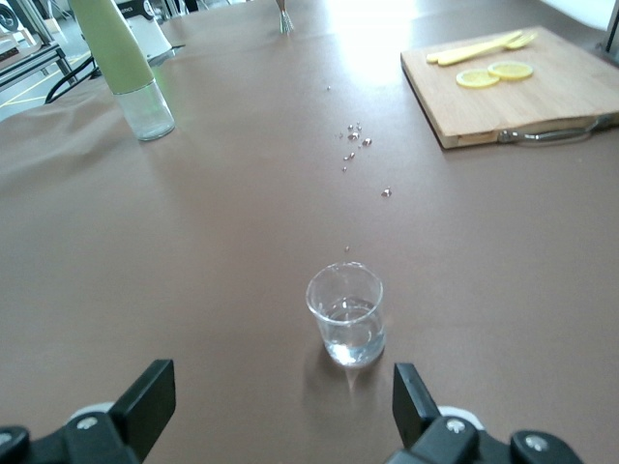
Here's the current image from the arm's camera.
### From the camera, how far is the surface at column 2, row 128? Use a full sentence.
Along the camera's viewing axis, the surface at column 2, row 128 is 83.0 centimetres out.

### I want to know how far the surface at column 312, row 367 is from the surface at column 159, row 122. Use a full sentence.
Going straight from the surface at column 312, row 367 to the surface at column 159, row 122 covers 52.3 centimetres.

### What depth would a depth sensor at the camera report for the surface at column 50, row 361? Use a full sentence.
Along the camera's viewing axis, the surface at column 50, row 361 is 31.5 centimetres out.

